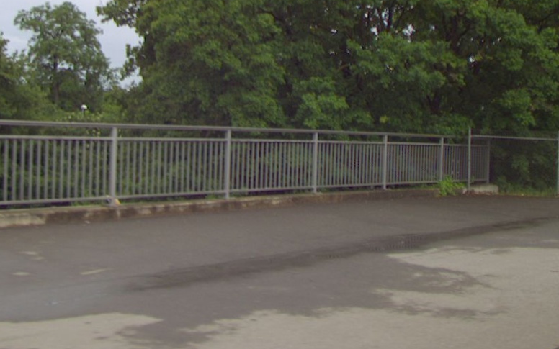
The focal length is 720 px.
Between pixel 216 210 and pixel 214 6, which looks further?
pixel 214 6

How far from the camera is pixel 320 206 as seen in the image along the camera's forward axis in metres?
12.8

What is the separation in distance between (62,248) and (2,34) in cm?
3364

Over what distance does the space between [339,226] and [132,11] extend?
13246 millimetres

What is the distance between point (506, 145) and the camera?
19473mm

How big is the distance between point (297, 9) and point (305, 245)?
10197 millimetres

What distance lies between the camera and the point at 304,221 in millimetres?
10687

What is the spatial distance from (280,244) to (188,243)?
3.64ft

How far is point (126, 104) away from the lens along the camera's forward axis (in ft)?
70.3

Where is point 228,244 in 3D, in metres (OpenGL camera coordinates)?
(-0.61, -0.78, -8.40)

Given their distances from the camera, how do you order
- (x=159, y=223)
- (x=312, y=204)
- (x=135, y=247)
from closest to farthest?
(x=135, y=247) → (x=159, y=223) → (x=312, y=204)

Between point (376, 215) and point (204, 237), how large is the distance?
3963 mm

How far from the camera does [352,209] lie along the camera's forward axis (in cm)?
1259

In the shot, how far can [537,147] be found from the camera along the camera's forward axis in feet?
64.8

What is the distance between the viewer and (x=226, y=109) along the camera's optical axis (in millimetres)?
16279

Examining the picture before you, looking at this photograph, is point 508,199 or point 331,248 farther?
point 508,199

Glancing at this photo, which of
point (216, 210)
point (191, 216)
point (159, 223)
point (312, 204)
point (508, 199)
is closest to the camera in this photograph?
point (159, 223)

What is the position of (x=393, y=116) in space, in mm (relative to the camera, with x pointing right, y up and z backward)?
(2684, 1351, -17813)

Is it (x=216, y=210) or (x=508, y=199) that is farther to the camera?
(x=508, y=199)

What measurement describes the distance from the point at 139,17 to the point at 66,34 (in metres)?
53.8

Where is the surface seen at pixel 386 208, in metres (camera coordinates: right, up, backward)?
(1.80, -0.55, -12.90)

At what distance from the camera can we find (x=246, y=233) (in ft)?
30.5

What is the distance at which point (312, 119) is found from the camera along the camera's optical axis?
1583 centimetres
